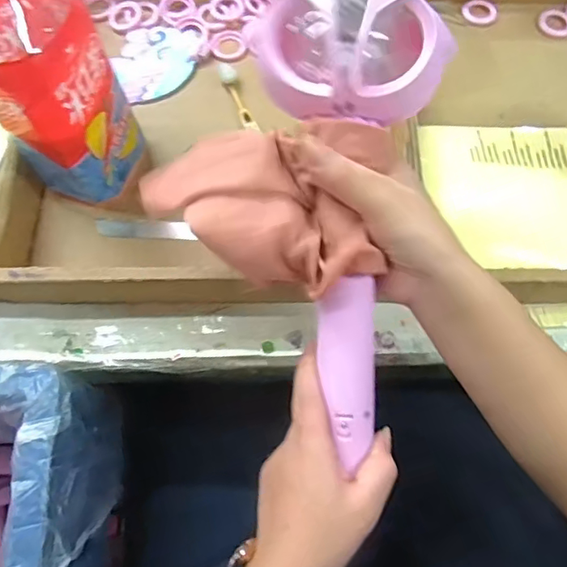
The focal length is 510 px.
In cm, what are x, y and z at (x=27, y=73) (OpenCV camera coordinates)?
(-16.7, -13.8, 35.3)

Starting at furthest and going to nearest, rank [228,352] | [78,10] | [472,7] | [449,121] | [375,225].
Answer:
[472,7] > [449,121] > [228,352] > [78,10] > [375,225]

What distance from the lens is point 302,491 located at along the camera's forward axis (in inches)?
11.77

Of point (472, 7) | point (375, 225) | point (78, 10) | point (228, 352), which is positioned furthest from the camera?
point (472, 7)

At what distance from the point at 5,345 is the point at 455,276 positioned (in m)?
0.368

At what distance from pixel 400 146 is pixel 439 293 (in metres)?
0.195

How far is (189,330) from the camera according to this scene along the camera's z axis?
1.453 feet

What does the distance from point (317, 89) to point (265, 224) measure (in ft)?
0.263

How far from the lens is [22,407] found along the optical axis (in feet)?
1.340

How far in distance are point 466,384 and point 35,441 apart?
1.037 ft

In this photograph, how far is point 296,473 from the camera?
302 mm

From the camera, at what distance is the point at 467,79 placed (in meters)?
0.523

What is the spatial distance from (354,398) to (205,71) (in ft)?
1.243

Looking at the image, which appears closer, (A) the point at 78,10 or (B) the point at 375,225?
(B) the point at 375,225

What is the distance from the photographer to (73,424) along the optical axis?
16.22 inches

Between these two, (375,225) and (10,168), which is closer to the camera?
(375,225)

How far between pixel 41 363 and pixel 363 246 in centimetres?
29.0

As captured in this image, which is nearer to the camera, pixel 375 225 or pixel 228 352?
pixel 375 225

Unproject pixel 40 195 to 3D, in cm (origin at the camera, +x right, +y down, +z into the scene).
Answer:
(-22.2, -8.1, 49.2)

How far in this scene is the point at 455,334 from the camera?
1.014 feet

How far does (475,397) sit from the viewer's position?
33.8 cm

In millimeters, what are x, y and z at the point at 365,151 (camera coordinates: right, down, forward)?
(49, -78, 298)

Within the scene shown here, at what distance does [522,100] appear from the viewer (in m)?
0.515
